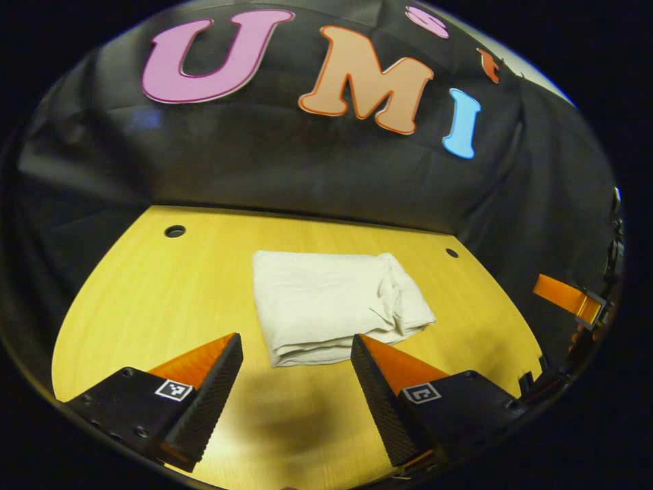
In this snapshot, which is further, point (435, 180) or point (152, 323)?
point (435, 180)

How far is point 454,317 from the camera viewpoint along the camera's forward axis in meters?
0.396

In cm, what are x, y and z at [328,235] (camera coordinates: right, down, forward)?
(0.5, -2.8, 54.8)

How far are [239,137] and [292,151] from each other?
118 millimetres

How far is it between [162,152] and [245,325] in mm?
439

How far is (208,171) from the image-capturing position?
40.7 cm

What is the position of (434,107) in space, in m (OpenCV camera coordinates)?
(0.281, -0.384, 0.386)

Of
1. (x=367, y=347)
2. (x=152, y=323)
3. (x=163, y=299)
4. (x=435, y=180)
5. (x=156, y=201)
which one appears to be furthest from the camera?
(x=435, y=180)

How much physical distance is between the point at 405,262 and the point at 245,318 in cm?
41.0

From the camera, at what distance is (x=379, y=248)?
0.552 meters

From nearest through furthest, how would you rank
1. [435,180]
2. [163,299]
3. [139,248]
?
[163,299] < [139,248] < [435,180]

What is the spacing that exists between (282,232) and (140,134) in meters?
0.442

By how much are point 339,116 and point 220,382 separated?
1.624 ft

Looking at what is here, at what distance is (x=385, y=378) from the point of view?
0.089 m

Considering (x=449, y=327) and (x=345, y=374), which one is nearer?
(x=345, y=374)

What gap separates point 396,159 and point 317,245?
1.016 feet

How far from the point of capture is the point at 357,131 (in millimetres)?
415

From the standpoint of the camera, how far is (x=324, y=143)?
1.395ft

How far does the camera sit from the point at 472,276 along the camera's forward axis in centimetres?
55.8

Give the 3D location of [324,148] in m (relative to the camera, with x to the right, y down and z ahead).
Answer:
(0.000, -0.240, 0.432)

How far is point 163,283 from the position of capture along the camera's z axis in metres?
0.282

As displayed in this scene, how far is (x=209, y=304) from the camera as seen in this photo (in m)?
0.282

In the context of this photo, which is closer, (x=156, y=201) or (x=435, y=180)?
(x=156, y=201)
